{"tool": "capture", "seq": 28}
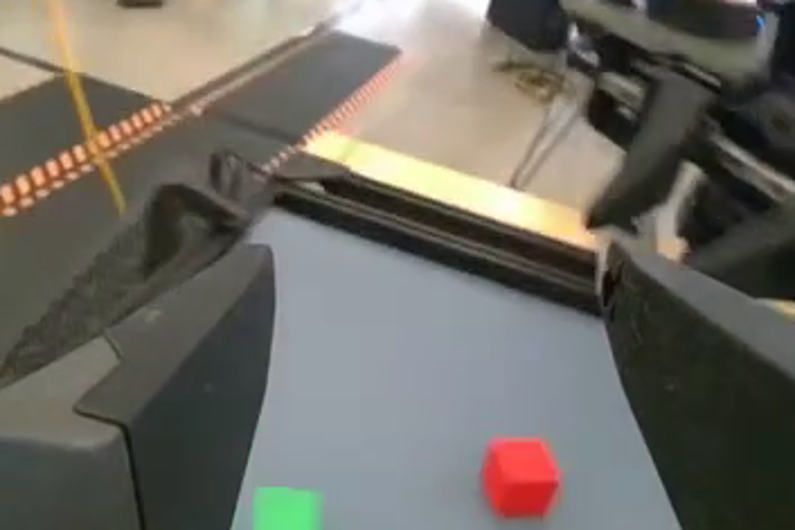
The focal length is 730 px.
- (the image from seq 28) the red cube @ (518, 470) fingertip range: 0.328 m
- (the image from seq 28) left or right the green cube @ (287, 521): left
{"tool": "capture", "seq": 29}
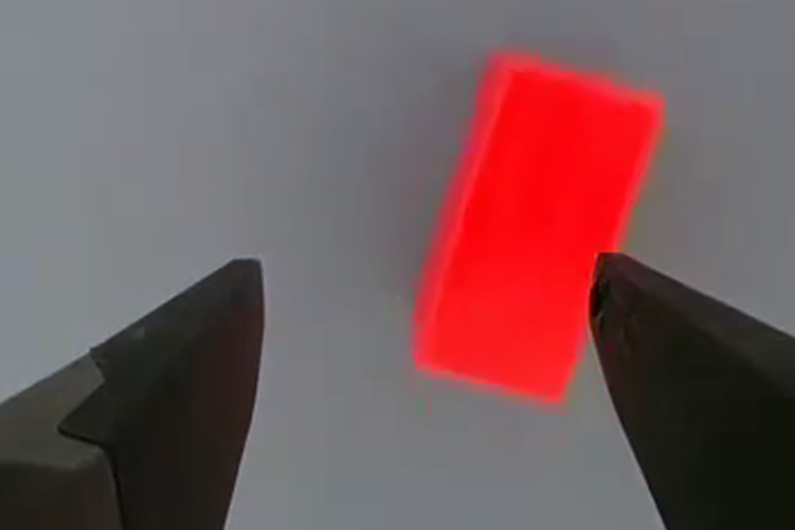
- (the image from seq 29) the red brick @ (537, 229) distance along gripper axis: 0.028 m
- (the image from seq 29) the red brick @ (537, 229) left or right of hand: right
